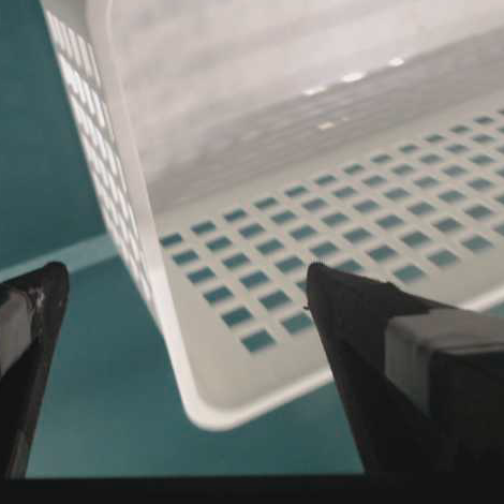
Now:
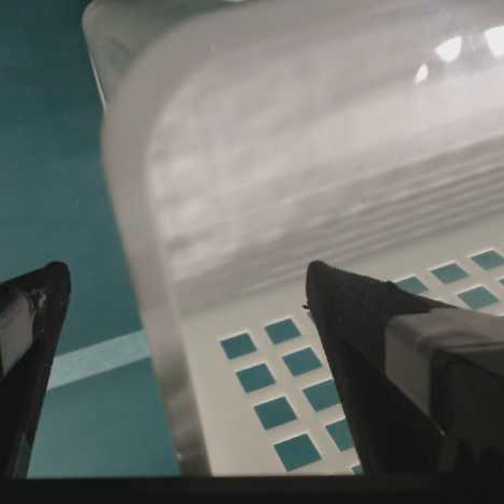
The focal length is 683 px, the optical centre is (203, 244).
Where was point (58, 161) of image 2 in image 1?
[30, 99]
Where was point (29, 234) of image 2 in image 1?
[9, 157]
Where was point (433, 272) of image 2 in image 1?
[313, 181]
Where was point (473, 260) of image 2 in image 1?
[341, 170]
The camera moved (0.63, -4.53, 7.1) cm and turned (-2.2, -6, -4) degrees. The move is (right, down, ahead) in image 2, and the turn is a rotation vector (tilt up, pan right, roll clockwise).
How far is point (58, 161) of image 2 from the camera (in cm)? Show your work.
In image 1: (30, 99)
Lens distortion: small
Corrected for the turn = (30, 99) rotated by (2.2, 6, 4) degrees = (114, 65)
Disparity in y = 65 - 161 = -96 px
Pixels from centre = 65 - 244 = -179 px
Depth = (focal length * move down - pixels from centre * move ahead) / disparity = (683 * (-4.53) - (-179) * 7.1) / (-96) = (-3093.99 - (-1270.9)) / (-96) = -1823.09 / (-96) = 19.0 cm
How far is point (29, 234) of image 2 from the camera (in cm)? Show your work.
In image 1: (9, 157)
Lens distortion: small
Corrected for the turn = (9, 157) rotated by (2.2, 6, 4) degrees = (91, 122)
Disparity in y = 122 - 234 = -112 px
Pixels from centre = 122 - 244 = -122 px
Depth = (focal length * move down - pixels from centre * move ahead) / disparity = (683 * (-4.53) - (-122) * 7.1) / (-112) = (-3093.99 - (-866.2)) / (-112) = -2227.79 / (-112) = 19.9 cm
